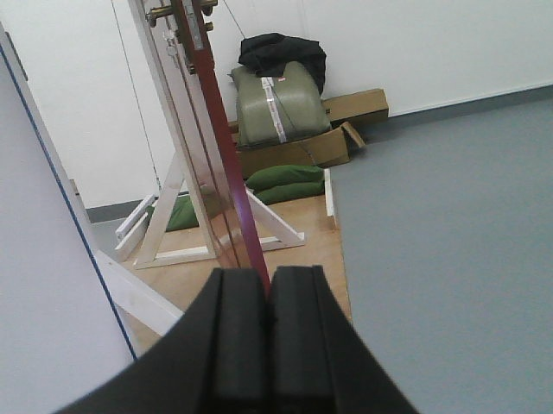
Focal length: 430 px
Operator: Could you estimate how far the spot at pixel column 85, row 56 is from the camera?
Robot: 2.52 metres
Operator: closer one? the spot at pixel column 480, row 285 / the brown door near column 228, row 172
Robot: The brown door near column 228, row 172
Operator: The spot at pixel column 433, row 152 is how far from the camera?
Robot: 2.73 metres
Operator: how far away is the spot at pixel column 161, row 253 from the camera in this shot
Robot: 2.26 metres
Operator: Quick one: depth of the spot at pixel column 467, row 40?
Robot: 3.05 metres
